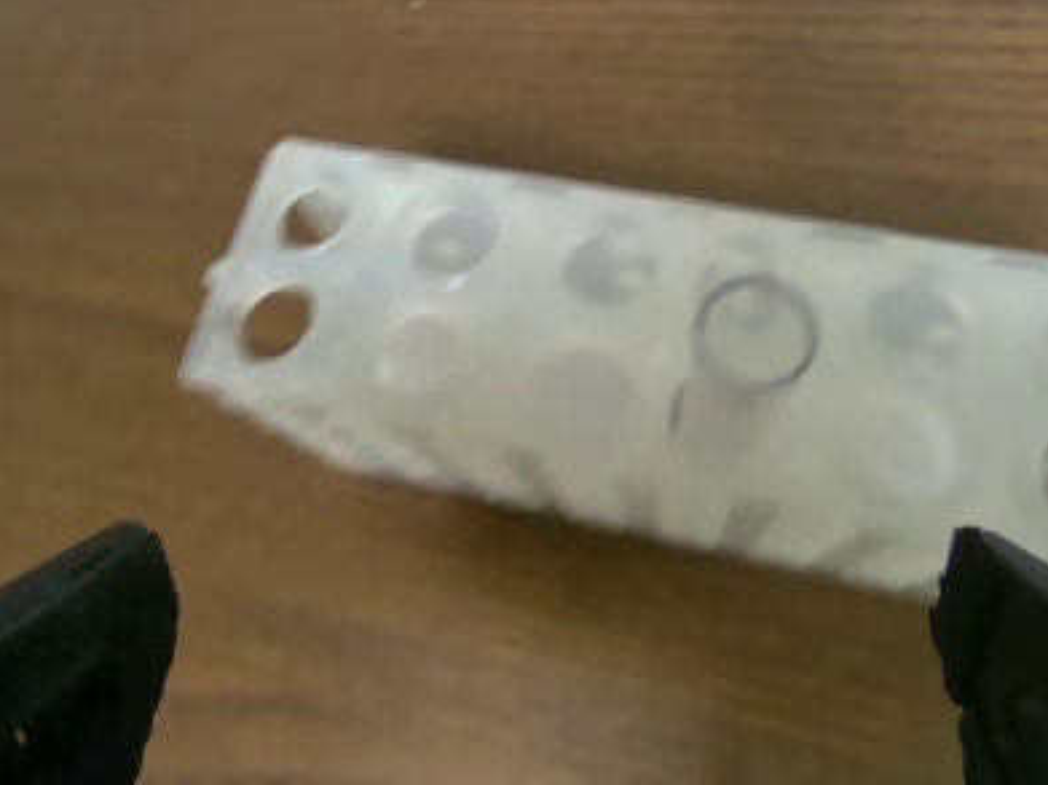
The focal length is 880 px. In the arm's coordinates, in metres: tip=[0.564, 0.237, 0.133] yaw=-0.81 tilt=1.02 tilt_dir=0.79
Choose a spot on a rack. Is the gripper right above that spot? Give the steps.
Rack: pixel (499, 330)
Going straight down, the gripper lands at: (623, 644)
Offset right in the image ≈ -0.019 m
Offset up in the image ≈ 0.050 m
Image right, in the arm's axes = (cos(yaw), sin(yaw)) = (cos(-0.81), sin(-0.81)) = (0.689, -0.724)
Image up, in the arm's axes = (-sin(yaw), cos(yaw)) = (0.724, 0.689)
Move = offset right · image right + offset up · image up = -0.019 · (0.689, -0.724) + 0.050 · (0.724, 0.689) = (0.023, 0.048) m
New position = tip + move = (0.564, 0.237) + (0.023, 0.048) = (0.587, 0.285) m
Distance to move = √(0.023² + 0.048²) = 0.053 m
Lined up (within 0.02 m)? 0.053 ≥ 0.02, so no
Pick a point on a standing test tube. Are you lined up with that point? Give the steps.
Standing test tube: pixel (751, 330)
Going straight down, the gripper lands at: (623, 644)
Offset right in the image ≈ 0.028 m
Offset up in the image ≈ 0.049 m
Image right, in the arm's axes = (cos(yaw), sin(yaw)) = (cos(-0.81), sin(-0.81)) = (0.689, -0.724)
Image up, in the arm's axes = (-sin(yaw), cos(yaw)) = (0.724, 0.689)
Move = offset right · image right + offset up · image up = 0.028 · (0.689, -0.724) + 0.049 · (0.724, 0.689) = (0.055, 0.013) m
New position = tip + move = (0.564, 0.237) + (0.055, 0.013) = (0.619, 0.250) m
Distance to move = √(0.055² + 0.013²) = 0.057 m
Lined up (within 0.02 m)? 0.057 ≥ 0.02, so no
